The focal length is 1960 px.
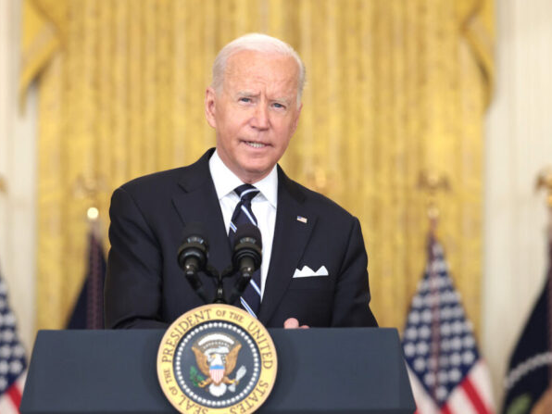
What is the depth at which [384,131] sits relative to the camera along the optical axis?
1702 cm

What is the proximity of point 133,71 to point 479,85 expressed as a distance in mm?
2986

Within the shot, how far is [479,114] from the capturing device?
16797 millimetres

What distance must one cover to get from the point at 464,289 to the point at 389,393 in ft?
41.3

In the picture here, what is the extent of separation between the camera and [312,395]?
4060 mm

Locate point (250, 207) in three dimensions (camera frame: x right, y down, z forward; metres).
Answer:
(-0.07, 0.00, 5.73)

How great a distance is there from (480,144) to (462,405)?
2.49m

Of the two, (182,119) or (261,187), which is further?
(182,119)

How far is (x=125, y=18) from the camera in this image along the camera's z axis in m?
17.0

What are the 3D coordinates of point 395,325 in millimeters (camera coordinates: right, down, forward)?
(1023, 1011, 16707)

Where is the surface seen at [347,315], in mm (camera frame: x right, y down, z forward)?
(210, 317, 5723)

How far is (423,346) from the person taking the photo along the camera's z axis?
51.3 ft

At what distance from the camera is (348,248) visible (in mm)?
5872

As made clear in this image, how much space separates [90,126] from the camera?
1665cm

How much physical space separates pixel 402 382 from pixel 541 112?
510 inches

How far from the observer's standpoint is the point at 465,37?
16889 mm

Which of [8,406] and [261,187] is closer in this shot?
[261,187]

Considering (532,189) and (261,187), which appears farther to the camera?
(532,189)

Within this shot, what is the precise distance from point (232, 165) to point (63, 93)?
11.0 metres

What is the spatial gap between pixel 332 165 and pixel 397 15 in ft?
4.72

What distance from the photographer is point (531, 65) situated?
16961mm
